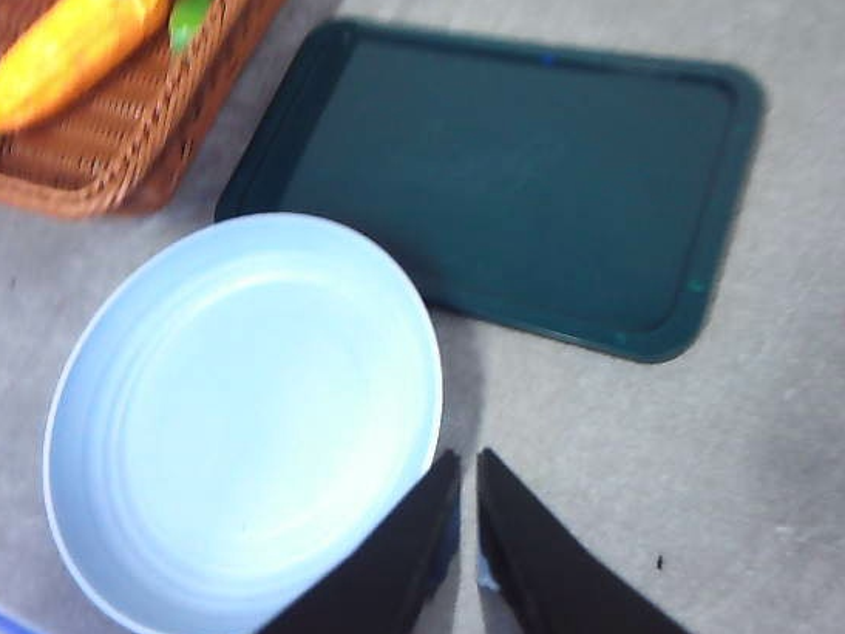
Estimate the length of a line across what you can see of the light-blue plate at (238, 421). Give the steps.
Actual span ≈ 19.4 cm
Opposite edges: (74, 580), (393, 261)
Span in the image = √((393 − 74)² + (580 − 261)²) = 451 px
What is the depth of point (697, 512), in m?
0.282
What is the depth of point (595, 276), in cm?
32.8
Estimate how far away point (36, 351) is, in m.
0.393
